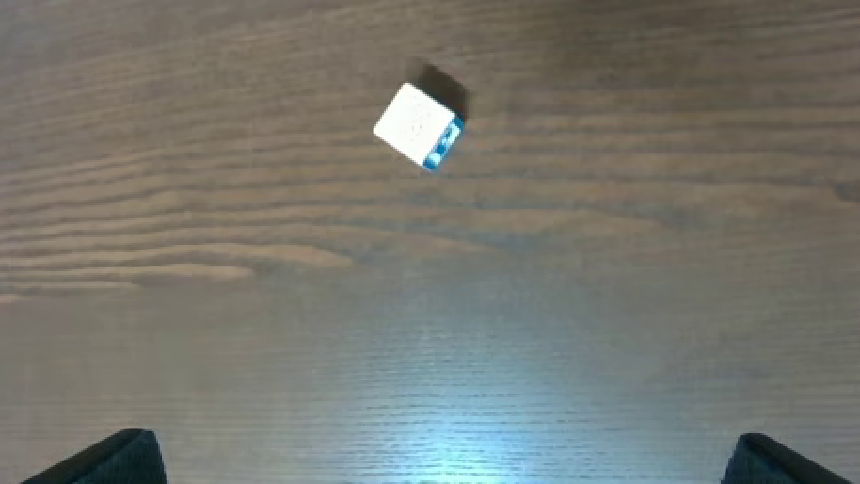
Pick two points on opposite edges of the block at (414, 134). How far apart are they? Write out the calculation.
True size: about 2.9 cm
Edge pixels: (403, 153), (436, 102)
Size in pixels = sqrt((436 - 403)^2 + (153 - 102)^2) = 61 px
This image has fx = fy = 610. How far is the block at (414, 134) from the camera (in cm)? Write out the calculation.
Depth = focal length * true size / size in pixels = 610 * 2.9 / 61 = 29.0 cm
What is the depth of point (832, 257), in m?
0.287
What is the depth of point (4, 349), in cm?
38.5
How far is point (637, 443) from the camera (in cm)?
30.5
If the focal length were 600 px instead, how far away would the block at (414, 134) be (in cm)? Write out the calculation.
Depth = focal length * true size / size in pixels = 600 * 2.9 / 61 = 28.5 cm
